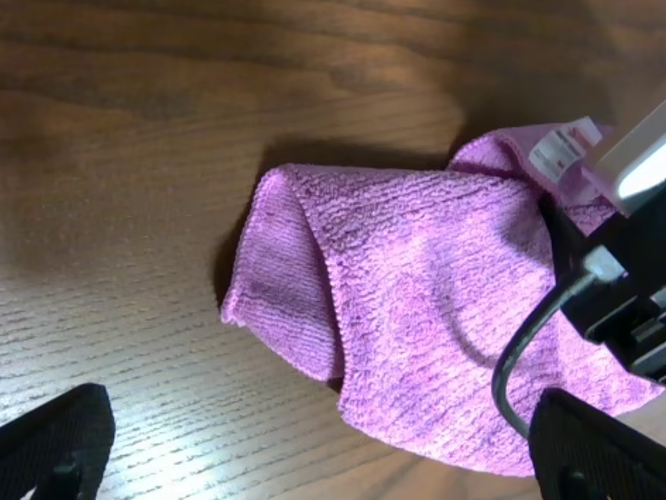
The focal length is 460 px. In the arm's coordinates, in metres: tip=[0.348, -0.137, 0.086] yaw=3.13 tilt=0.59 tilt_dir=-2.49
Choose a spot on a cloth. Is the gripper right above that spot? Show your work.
Cloth: pixel (392, 278)
Going straight down, the gripper lands at: (198, 307)
Offset right in the image ≈ 0.071 m
Offset up in the image ≈ 0.012 m
Image right, in the arm's axes = (cos(yaw), sin(yaw)) = (cos(3.13), sin(3.13)) = (-1.000, 0.012)
Image up, in the arm's axes = (-sin(yaw), cos(yaw)) = (-0.012, -1.000)
Move = offset right × image right + offset up × image up = 0.071 × (-1.000, 0.012) + 0.012 × (-0.012, -1.000) = (-0.071, -0.011) m
Target = tip + move = (0.348, -0.137) + (-0.071, -0.011) = (0.277, -0.148) m
Length of the move = √((-0.071)² + (-0.011)²) = 0.072 m
Lined up (within 0.02 m)? 0.072 ≥ 0.02, so no
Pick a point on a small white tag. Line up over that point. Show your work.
Small white tag: pixel (574, 137)
Going straight down, the gripper lands at: (198, 307)
Offset right in the image ≈ 0.162 m
Offset up in the image ≈ 0.073 m
Image right, in the arm's axes = (cos(yaw), sin(yaw)) = (cos(3.13), sin(3.13)) = (-1.000, 0.012)
Image up, in the arm's axes = (-sin(yaw), cos(yaw)) = (-0.012, -1.000)
Move = offset right × image right + offset up × image up = 0.162 × (-1.000, 0.012) + 0.073 × (-0.012, -1.000) = (-0.163, -0.071) m
Target = tip + move = (0.348, -0.137) + (-0.163, -0.071) = (0.185, -0.208) m
Length of the move = √((-0.163)² + (-0.071)²) = 0.178 m
Lined up to begin with (within 0.02 m)? 0.178 ≥ 0.02, so no
